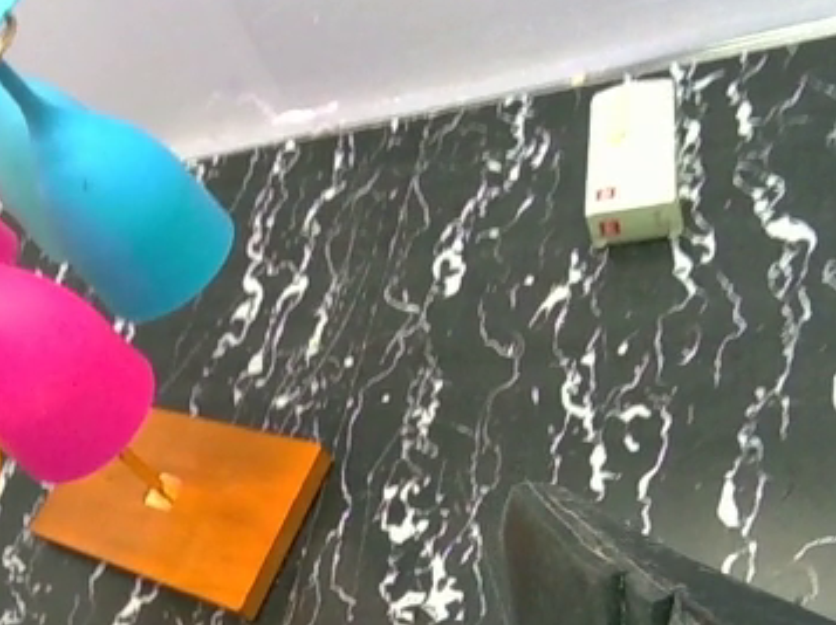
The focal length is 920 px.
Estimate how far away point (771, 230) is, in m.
0.557
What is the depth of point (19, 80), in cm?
41.8
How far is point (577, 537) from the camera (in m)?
0.114
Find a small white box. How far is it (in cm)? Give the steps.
Location: (635, 139)
Opposite edges: (587, 164), (674, 159)
Size in the image = sqrt((674 - 587)**2 + (164 - 159)**2) = 87 px
Real size ~ 5.3 cm
Distance from the camera = focal length * real size / size in the image = 920 * 5.3 / 87 = 56.0 cm
